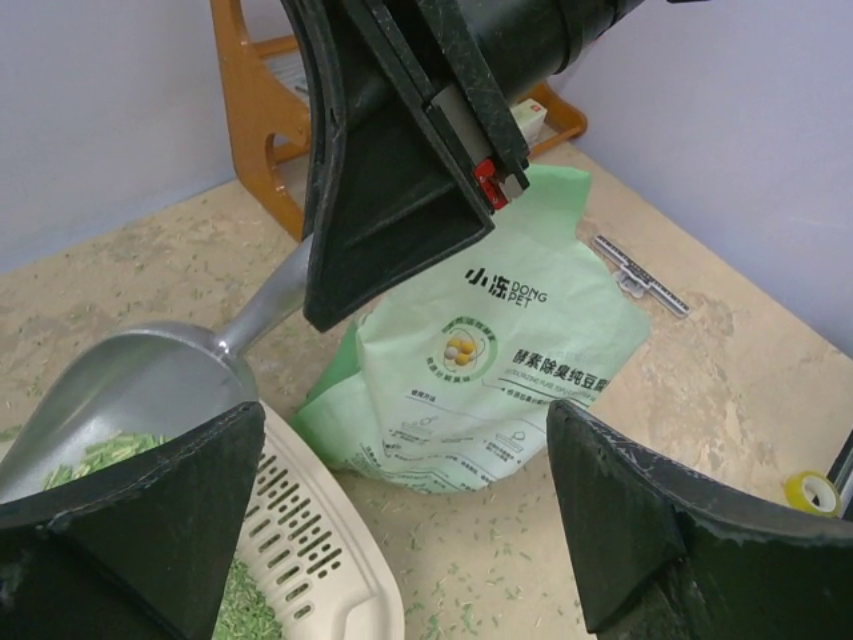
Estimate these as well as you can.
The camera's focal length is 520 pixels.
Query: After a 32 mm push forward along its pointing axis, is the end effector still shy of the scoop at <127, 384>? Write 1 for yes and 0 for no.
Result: 1
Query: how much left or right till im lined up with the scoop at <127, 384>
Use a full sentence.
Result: Centering the tool tip on the scoop at <127, 384> calls for a sideways translation of 5.1 in left.
